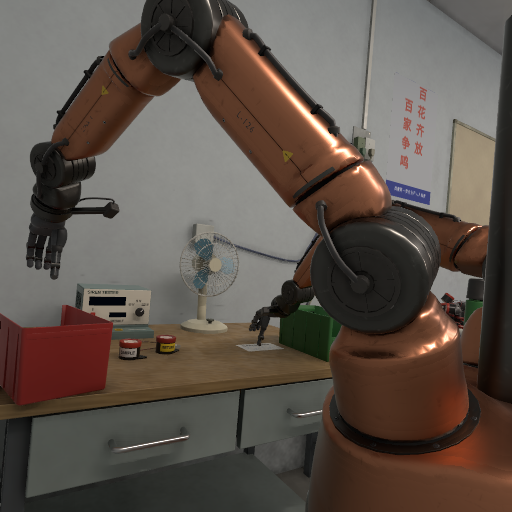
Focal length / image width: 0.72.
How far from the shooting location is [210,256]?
1.310 m

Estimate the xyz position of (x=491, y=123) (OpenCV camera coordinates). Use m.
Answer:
(1.719, -0.967, 2.735)

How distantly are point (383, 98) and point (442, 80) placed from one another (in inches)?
23.86

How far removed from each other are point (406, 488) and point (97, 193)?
1.288m

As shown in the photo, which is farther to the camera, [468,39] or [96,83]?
[468,39]

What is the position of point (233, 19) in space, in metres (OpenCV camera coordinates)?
(-0.023, -0.246, 0.390)

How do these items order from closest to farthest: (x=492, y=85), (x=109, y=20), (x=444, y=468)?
(x=444, y=468) < (x=109, y=20) < (x=492, y=85)

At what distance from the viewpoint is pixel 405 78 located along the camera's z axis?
2.202 meters

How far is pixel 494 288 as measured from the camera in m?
0.430

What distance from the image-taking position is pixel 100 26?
131.5cm

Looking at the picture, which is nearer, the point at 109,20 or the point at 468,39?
the point at 109,20

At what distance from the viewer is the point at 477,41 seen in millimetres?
2598

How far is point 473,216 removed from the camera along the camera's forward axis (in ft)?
8.627

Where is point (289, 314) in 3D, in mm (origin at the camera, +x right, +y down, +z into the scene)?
(95, 166, 1063)

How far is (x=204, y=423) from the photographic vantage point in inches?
31.24

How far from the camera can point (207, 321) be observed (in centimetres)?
134.4

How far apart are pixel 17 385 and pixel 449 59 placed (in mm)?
2868

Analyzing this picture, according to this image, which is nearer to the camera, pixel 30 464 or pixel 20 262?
pixel 30 464

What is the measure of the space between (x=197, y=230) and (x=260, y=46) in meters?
1.148

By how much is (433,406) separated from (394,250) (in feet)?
0.495

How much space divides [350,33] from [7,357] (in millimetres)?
2085

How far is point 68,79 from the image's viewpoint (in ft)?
4.159

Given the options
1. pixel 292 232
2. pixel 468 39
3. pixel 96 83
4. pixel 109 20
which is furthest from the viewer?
pixel 468 39
